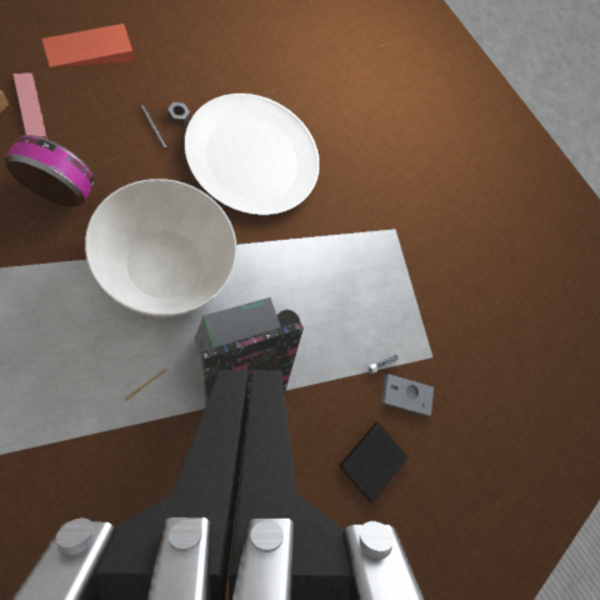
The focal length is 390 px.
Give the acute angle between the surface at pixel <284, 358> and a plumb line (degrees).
approximately 24 deg
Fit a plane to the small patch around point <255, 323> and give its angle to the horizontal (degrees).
approximately 0 deg
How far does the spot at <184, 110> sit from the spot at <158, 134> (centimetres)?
approximately 5 cm
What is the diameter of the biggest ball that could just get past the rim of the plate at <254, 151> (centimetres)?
approximately 19 cm
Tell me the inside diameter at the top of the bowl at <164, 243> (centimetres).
approximately 16 cm
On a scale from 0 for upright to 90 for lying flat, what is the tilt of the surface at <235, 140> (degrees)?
approximately 90 deg
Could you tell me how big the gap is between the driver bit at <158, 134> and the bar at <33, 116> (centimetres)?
approximately 12 cm
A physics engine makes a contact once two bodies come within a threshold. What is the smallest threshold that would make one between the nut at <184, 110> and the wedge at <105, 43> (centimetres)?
approximately 9 cm
